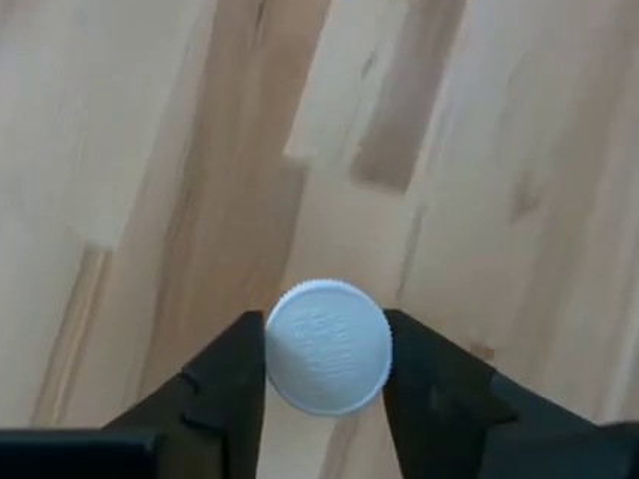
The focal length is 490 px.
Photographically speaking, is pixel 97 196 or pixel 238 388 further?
pixel 97 196

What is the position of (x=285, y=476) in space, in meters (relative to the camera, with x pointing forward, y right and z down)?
(0.164, -0.012, 0.082)

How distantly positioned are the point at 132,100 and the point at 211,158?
0.036 meters

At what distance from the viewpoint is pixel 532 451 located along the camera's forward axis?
0.052 m

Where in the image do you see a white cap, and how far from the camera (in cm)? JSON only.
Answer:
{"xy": [327, 349], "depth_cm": 9.3}

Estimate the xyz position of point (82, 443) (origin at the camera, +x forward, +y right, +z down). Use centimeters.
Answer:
(3.4, -1.7, 1.5)

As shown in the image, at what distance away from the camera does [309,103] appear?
0.172 metres

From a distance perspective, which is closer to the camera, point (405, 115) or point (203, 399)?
point (203, 399)

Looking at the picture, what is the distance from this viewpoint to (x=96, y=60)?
0.170 metres

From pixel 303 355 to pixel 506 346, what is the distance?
0.341ft

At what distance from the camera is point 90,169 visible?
0.168m

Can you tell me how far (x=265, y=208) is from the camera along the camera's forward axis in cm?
17.0

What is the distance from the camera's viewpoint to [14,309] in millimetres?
164

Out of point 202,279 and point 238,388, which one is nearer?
point 238,388

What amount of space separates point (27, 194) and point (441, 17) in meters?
0.161

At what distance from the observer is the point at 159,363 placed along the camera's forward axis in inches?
6.49

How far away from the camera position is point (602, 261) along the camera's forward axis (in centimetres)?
17.3
